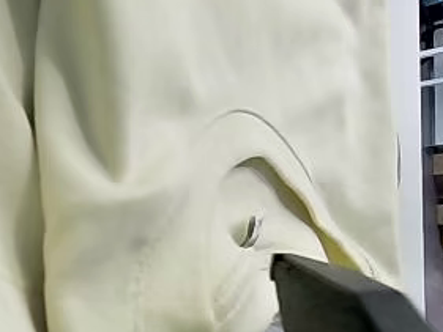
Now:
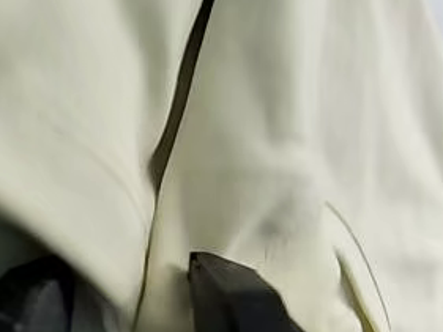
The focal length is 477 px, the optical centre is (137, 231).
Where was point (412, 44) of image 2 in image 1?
out of view
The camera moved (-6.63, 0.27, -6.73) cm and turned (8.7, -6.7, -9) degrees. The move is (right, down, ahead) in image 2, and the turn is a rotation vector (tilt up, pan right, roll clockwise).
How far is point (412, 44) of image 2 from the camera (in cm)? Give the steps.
Match in image 1: out of view, so can't triangulate
Depth ≈ 20.0 cm
